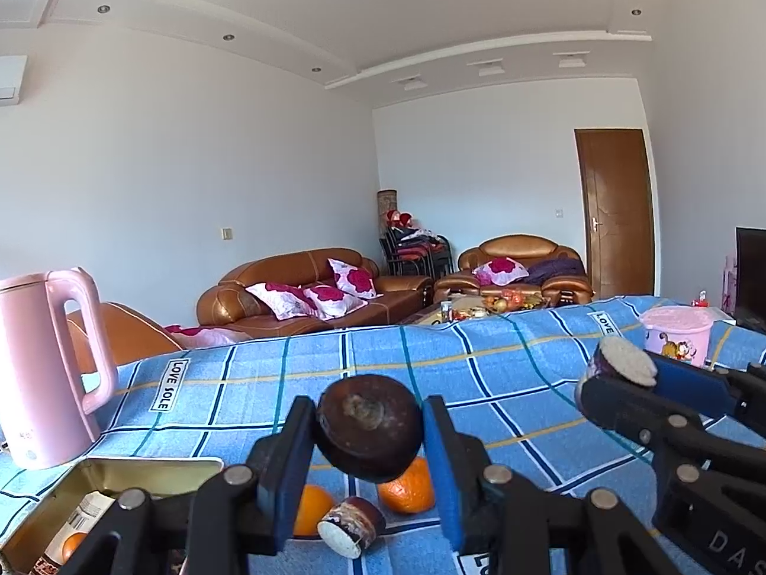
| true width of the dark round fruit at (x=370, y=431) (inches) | 1.3 |
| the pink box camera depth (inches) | 11.3 |
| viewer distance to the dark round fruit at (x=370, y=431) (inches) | 4.2 |
